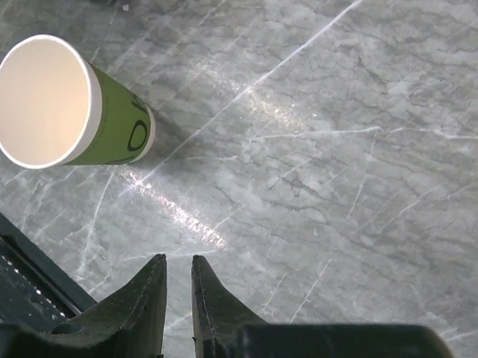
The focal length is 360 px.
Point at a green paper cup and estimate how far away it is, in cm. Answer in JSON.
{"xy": [59, 112], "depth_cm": 28.0}
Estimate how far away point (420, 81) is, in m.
0.24
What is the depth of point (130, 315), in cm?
8.5
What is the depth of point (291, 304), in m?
0.28
